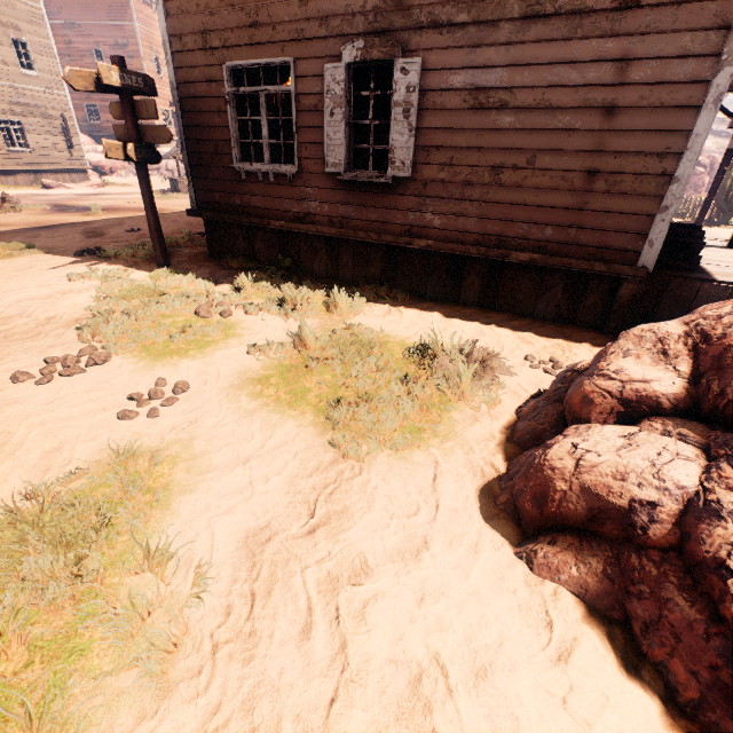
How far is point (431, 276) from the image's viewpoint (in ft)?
19.9

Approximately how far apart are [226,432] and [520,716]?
2.50 metres

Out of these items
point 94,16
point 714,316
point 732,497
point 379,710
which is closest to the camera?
point 379,710

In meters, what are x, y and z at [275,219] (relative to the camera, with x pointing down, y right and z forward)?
(-2.74, -1.70, 6.83)

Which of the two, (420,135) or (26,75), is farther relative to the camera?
(26,75)

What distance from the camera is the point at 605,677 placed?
5.36ft

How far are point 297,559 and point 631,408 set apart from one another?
7.38ft

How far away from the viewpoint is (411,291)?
6.33m

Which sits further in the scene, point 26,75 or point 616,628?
point 26,75

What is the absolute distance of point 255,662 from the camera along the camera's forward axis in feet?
5.43

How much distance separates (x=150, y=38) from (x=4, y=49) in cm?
1751

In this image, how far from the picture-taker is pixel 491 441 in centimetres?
304

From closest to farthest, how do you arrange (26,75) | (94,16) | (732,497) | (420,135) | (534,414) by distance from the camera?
(732,497)
(534,414)
(420,135)
(26,75)
(94,16)

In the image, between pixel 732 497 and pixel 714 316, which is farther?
pixel 714 316

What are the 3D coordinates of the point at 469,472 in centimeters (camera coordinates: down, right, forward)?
(79, 77, 274)

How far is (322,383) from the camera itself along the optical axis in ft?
12.1

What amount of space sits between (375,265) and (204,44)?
4.52 meters

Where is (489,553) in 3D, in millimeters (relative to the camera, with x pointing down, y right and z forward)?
(1100, 723, 2152)

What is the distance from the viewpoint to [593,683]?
163 cm

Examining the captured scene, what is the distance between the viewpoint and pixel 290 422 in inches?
123

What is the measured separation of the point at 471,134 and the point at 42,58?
30.1 meters

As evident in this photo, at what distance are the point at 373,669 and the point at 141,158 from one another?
771 cm

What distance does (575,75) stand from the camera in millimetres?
4191
